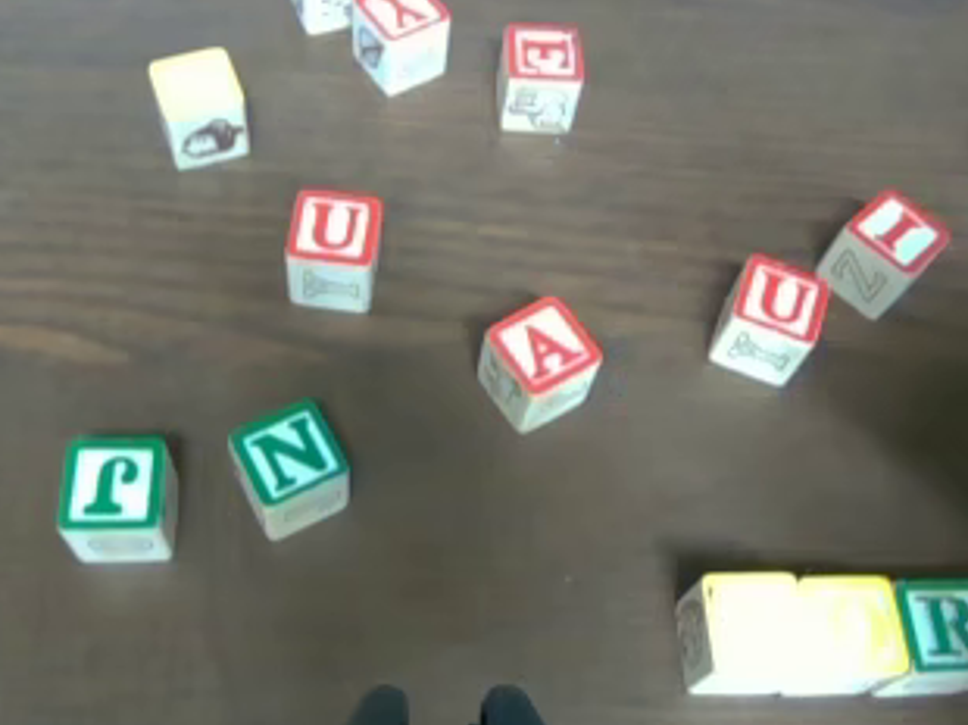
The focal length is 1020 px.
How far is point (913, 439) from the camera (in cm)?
36.7
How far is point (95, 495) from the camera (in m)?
0.303
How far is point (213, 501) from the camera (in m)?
0.336
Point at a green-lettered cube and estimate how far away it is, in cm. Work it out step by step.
Location: (120, 479)
Edge pixels: (117, 439), (117, 560)
Size in the image = 560 - 439 = 121 px
Real size: about 3.8 cm
Distance = focal length * real size / size in the image = 1020 * 3.8 / 121 = 32.0 cm
